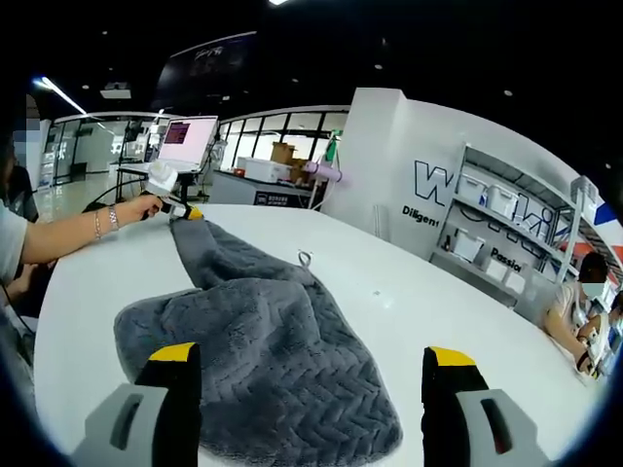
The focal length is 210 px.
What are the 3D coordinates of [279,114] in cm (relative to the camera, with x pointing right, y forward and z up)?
(-85.1, 455.2, 361.3)

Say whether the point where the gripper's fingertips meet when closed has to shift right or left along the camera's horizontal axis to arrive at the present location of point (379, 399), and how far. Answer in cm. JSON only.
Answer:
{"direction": "right", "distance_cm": 6.1}

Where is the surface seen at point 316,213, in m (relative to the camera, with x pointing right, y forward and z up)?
(0.030, 1.199, 0.214)

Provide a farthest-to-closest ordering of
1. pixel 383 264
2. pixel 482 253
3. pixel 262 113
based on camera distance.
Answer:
pixel 262 113, pixel 482 253, pixel 383 264

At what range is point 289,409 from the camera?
0.464 feet

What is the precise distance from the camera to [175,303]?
7.30 inches

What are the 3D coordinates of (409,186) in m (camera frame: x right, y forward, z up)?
(1.317, 2.454, 0.858)

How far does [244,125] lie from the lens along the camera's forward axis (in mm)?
5509

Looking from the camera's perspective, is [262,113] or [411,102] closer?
[411,102]

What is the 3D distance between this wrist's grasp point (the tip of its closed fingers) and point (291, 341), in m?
0.089

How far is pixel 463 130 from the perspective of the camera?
1.834 m

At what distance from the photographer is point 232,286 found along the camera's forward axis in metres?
0.196

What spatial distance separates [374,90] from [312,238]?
3.326 metres

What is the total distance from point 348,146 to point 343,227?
2465 mm

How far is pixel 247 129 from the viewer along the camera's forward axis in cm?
544.0

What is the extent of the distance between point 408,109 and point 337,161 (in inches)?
56.88

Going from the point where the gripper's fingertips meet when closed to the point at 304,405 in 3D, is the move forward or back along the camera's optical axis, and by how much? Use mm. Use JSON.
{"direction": "forward", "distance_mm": 22}

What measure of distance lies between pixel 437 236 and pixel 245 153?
18.623 feet

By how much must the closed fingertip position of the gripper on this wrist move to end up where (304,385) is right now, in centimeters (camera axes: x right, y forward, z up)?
(-1.9, 4.3, -7.9)

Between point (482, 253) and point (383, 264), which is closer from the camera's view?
point (383, 264)

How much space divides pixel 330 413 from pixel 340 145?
344.0cm

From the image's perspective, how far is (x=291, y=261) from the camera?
0.476 meters

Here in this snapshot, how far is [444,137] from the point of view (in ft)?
6.708

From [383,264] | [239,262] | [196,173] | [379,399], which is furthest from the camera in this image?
[196,173]

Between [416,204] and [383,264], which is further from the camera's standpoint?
[416,204]

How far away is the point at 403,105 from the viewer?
7.612 ft

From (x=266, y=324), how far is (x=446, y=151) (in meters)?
2.969
